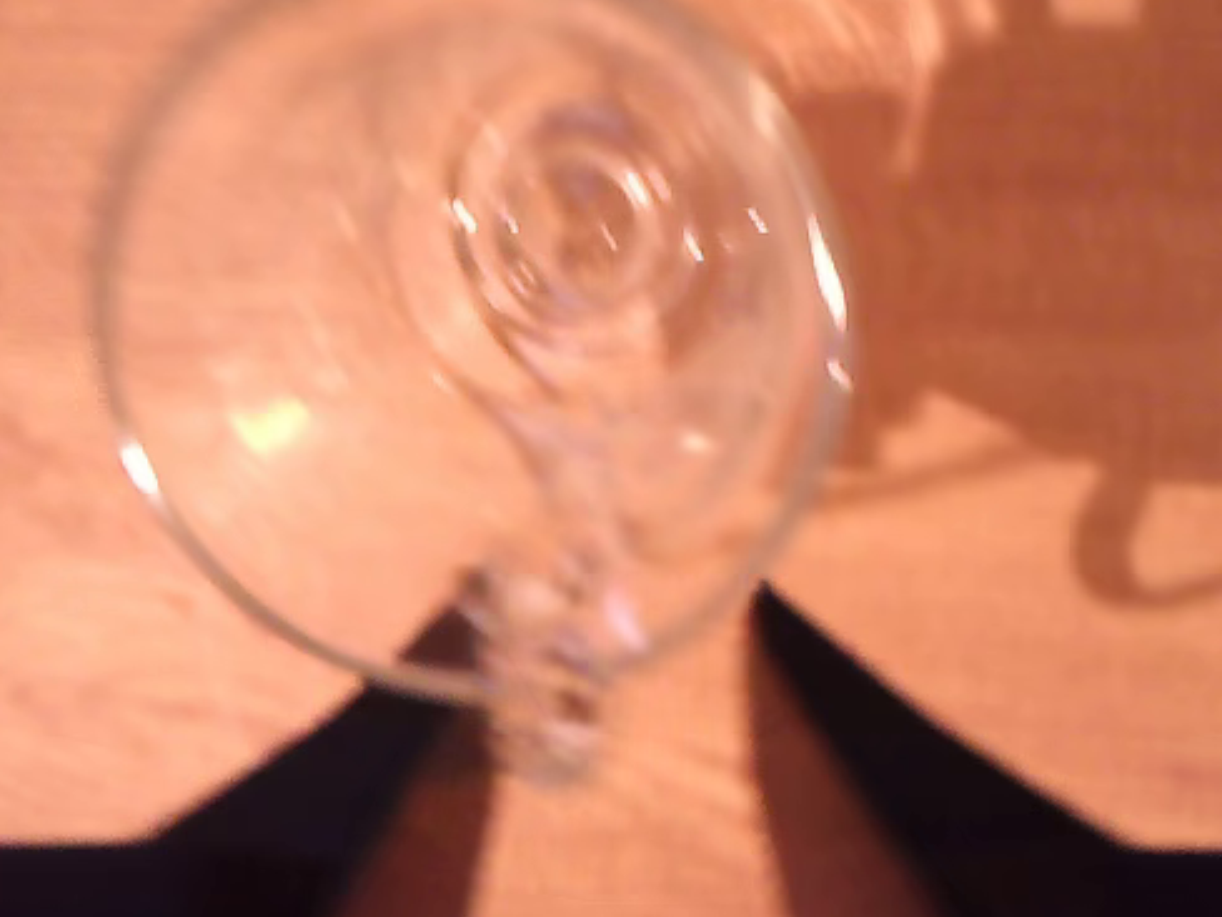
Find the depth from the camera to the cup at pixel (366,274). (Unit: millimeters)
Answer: From where the picture was taken, the cup at pixel (366,274) is about 209 millimeters away.
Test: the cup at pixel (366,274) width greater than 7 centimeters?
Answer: Yep
